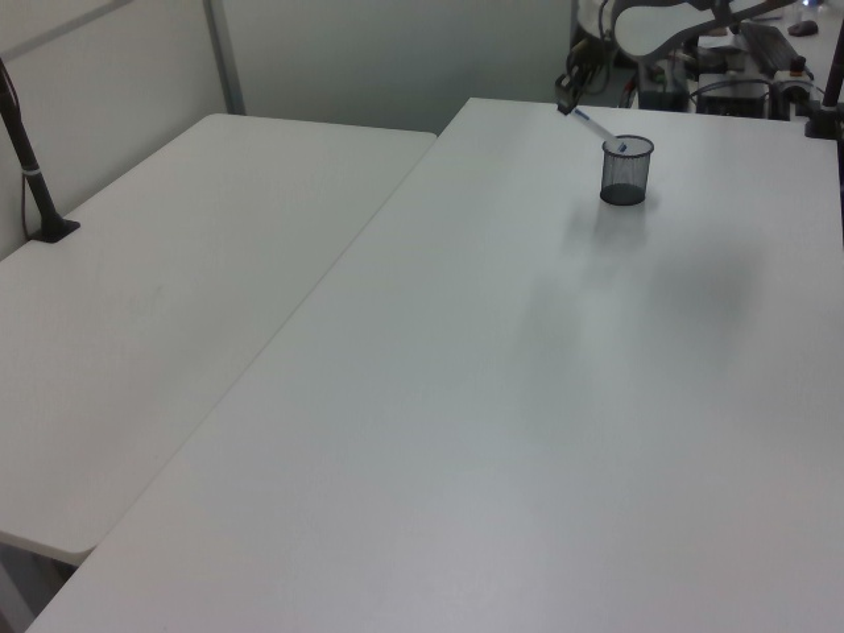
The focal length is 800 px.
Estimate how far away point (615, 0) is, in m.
1.156
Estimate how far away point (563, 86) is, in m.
1.280
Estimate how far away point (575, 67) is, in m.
1.277
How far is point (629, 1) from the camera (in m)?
1.057
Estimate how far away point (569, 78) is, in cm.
128.0
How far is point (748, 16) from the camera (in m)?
0.984
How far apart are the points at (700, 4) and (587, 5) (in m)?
0.226
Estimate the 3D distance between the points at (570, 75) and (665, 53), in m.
0.228
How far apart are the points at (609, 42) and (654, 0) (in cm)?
19.5
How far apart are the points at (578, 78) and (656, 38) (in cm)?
24.1
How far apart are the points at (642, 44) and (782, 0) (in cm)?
17.6
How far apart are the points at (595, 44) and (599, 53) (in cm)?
1.8
